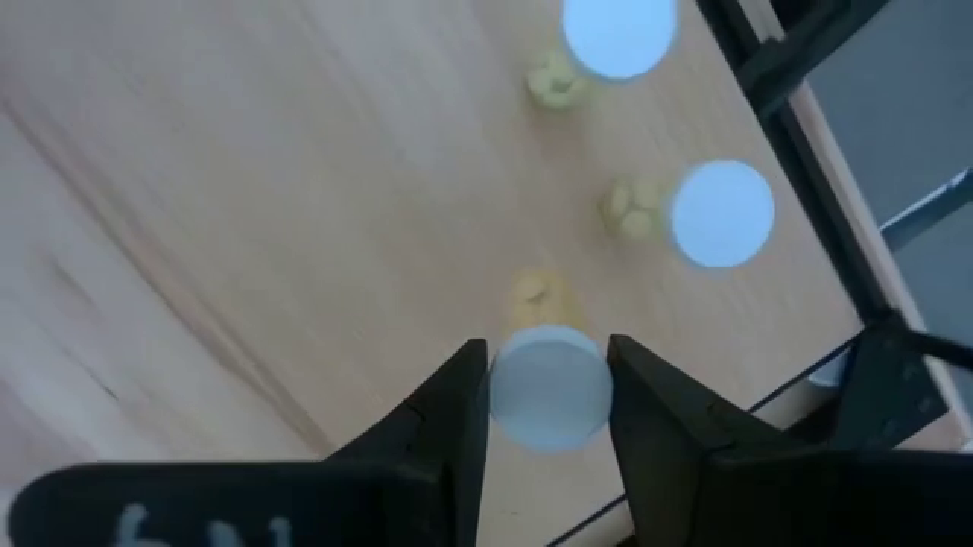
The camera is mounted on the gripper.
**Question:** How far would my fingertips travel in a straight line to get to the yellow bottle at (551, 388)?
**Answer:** 1.4 centimeters

